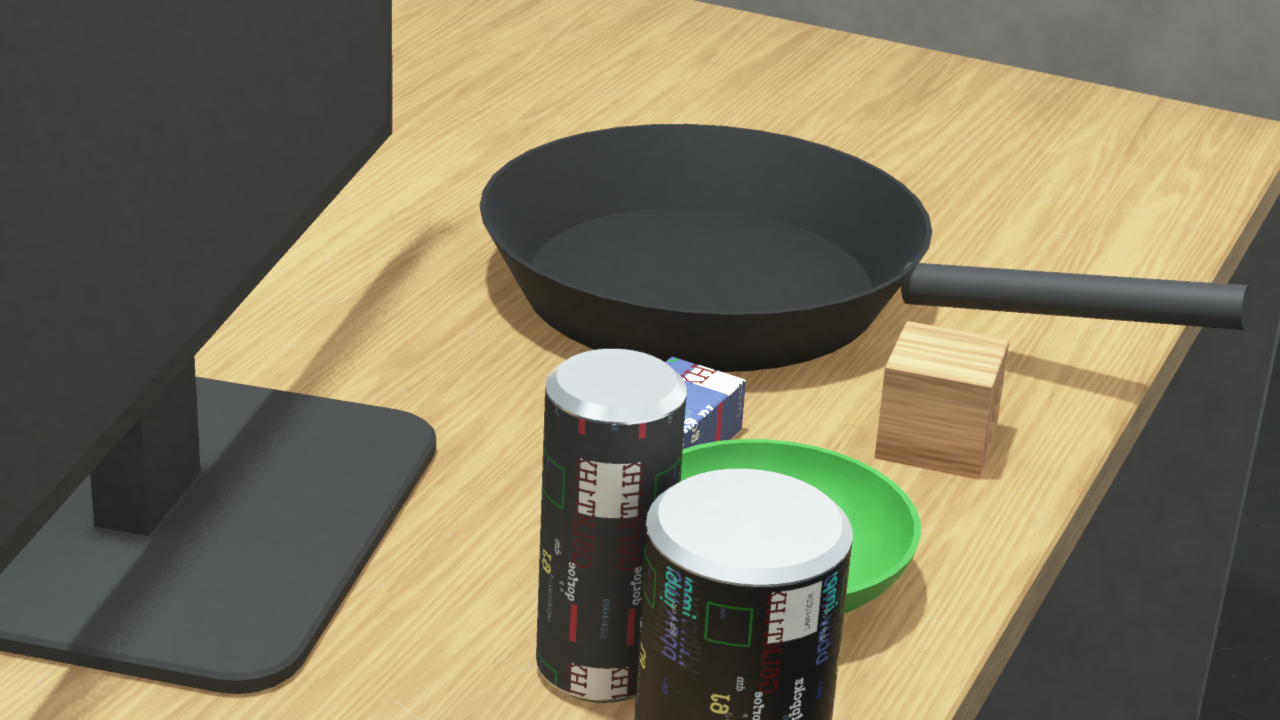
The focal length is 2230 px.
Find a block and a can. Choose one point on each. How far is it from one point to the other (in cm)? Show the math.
Block: pixel (941, 399), depth: about 103.0 cm
Can: pixel (601, 513), depth: about 83.2 cm
Gap in the image plane: about 15.8 cm
Depth gap = 103.0 - 83.2 = 19.8 cm
Distance = sqrt(gap in the image plane^2 + depth gap^2) = sqrt(15.8^2 + 19.8^2) = 25.3 cm
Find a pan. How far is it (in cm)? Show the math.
Location: (761, 250)
Opposite edges: (482, 218), (1250, 314)
Size in the image = sqrt((1250 - 482)^2 + (314 - 218)^2) = 774 px
Real size: about 39.2 cm
Distance from the camera = focal length * real size / size in the image = 2230 * 39.2 / 774 = 112.9 cm
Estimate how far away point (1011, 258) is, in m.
1.257
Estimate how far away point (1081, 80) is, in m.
1.510
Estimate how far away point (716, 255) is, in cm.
123.2
